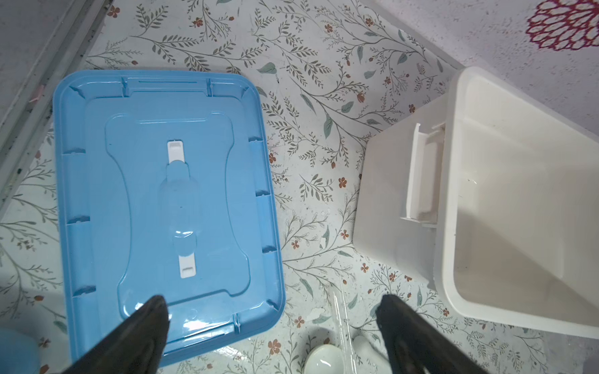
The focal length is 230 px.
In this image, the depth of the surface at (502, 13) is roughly 45.6 centimeters.
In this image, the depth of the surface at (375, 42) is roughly 43.8 centimeters.
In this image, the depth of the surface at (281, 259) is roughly 31.9 centimeters.
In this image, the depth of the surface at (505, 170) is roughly 42.1 centimeters.
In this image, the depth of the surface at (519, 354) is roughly 52.1 centimeters.
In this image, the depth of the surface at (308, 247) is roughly 35.3 centimeters.
